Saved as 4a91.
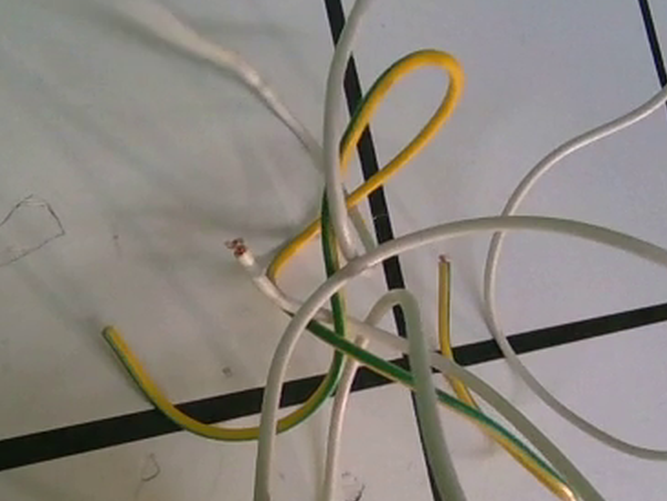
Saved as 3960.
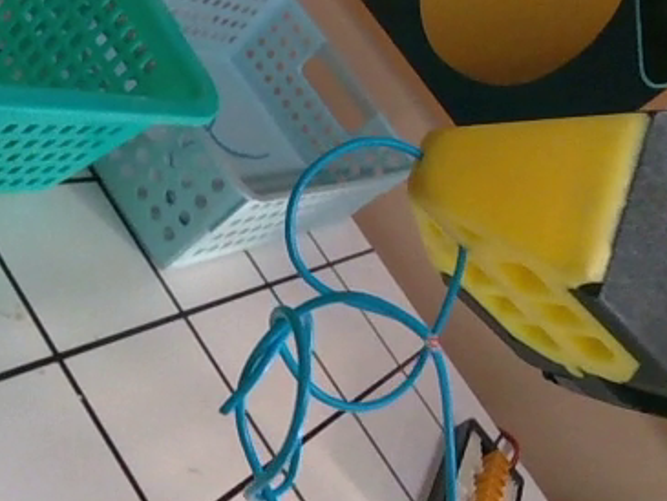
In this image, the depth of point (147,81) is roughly 37 cm.
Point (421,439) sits 54 cm from the camera.
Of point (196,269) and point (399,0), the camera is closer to point (196,269).
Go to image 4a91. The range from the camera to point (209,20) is 12 cm.
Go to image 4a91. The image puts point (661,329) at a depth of 17 cm.
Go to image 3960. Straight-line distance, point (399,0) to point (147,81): 41 cm.
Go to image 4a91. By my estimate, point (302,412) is 11 cm from the camera.
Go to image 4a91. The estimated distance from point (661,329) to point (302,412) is 10 cm.
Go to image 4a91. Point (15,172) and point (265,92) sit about 5 cm from each other.
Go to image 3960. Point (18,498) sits 27 cm from the camera.
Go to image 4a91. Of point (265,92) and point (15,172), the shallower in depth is point (15,172).
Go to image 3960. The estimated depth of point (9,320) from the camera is 32 cm.
